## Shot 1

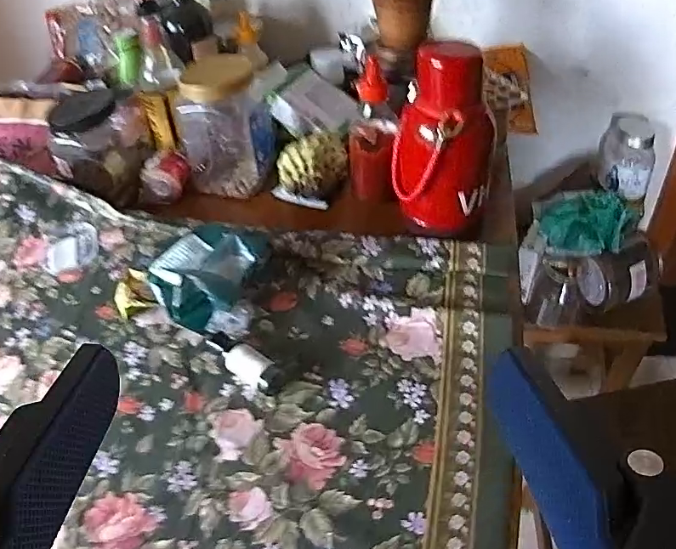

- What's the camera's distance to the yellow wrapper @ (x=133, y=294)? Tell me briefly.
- The camera depth at the yellow wrapper @ (x=133, y=294) is 49.4cm.
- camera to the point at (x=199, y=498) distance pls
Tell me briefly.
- The depth of the point at (x=199, y=498) is 36.9cm.
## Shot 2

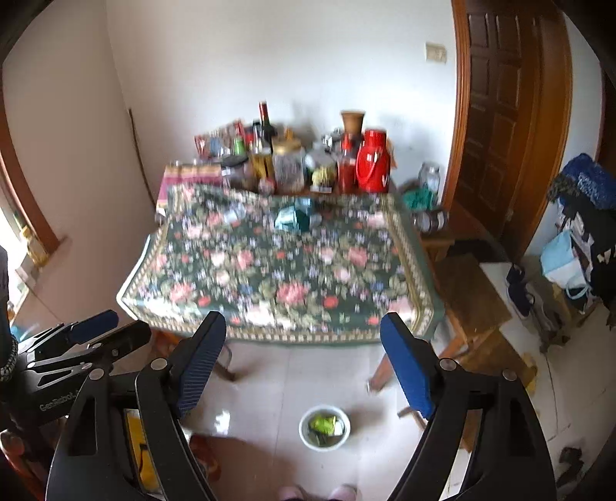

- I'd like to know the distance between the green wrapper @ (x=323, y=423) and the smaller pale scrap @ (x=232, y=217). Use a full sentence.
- The 3D distance between the green wrapper @ (x=323, y=423) and the smaller pale scrap @ (x=232, y=217) comes to 81.0cm.
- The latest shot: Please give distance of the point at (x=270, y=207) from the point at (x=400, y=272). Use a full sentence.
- Between the point at (x=270, y=207) and the point at (x=400, y=272), the distance is 41.2cm.
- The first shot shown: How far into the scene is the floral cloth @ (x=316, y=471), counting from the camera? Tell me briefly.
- The floral cloth @ (x=316, y=471) lies at roughly 38.3cm from the camera.
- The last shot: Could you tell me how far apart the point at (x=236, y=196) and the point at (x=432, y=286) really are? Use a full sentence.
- Between the point at (x=236, y=196) and the point at (x=432, y=286), the distance is 57.5cm.
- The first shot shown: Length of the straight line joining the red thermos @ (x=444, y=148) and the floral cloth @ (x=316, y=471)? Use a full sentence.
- Measured in 3D, the distance from the red thermos @ (x=444, y=148) to the floral cloth @ (x=316, y=471) is 30.2cm.
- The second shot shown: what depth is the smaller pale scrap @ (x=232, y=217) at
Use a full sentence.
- From where the picture was taken, the smaller pale scrap @ (x=232, y=217) is about 67.2cm away.
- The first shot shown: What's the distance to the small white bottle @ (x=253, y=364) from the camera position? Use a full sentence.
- The distance from the camera to the small white bottle @ (x=253, y=364) is 42.6cm.
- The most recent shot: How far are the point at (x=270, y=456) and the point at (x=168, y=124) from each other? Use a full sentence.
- Measured in 3D, the distance from the point at (x=270, y=456) to the point at (x=168, y=124) is 153.5cm.
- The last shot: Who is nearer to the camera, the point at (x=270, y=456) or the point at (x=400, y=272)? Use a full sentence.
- Of the point at (x=270, y=456) and the point at (x=400, y=272), the camera is closer to the point at (x=400, y=272).
